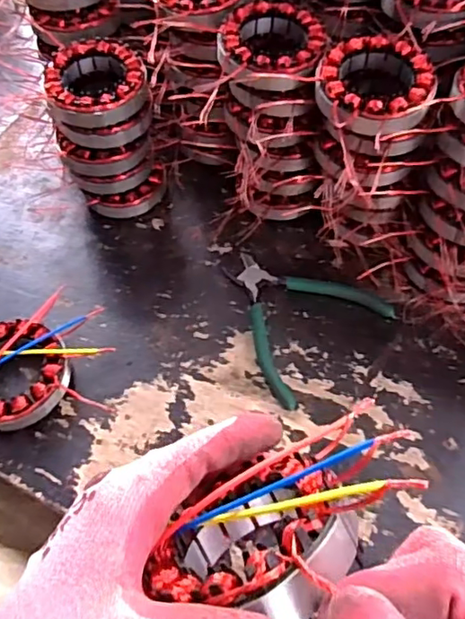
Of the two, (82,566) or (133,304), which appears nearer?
(82,566)

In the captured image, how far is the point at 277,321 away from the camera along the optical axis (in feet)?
1.661

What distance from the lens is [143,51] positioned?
0.460 metres

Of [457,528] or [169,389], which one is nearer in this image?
[457,528]

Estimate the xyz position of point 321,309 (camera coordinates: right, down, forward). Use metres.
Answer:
(0.080, -0.002, 0.513)

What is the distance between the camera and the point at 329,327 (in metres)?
0.505

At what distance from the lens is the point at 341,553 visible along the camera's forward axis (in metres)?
0.216

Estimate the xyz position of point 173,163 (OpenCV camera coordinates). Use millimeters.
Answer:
(-63, -158, 583)

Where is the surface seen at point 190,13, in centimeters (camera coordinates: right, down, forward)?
(-3.5, -25.2, 44.5)

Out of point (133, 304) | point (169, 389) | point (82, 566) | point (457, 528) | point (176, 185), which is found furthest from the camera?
point (176, 185)

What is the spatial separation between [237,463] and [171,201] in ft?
1.217

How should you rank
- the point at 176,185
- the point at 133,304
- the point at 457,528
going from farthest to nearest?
the point at 176,185, the point at 133,304, the point at 457,528

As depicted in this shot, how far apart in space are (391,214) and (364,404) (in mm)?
169

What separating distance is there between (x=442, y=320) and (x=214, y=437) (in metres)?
0.313

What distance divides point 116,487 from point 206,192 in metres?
0.410

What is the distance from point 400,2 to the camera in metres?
0.449

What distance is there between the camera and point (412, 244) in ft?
1.627

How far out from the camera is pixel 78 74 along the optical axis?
46.8cm

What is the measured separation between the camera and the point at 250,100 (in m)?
0.444

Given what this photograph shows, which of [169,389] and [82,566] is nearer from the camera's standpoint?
[82,566]

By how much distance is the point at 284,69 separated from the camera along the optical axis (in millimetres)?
415

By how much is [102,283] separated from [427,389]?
0.303m

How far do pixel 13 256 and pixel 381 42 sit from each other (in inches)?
15.26
